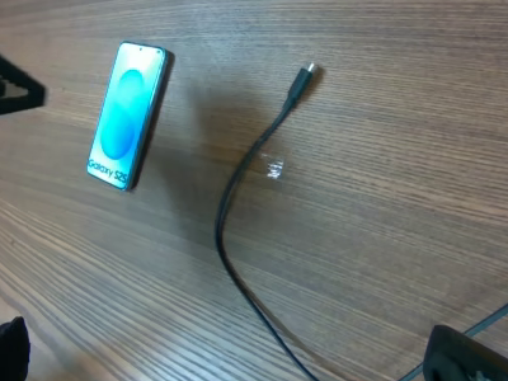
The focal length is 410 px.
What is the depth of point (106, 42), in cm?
45.2
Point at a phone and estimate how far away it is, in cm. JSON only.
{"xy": [136, 84], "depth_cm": 41.1}
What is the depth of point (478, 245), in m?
0.256
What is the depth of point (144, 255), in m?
0.403
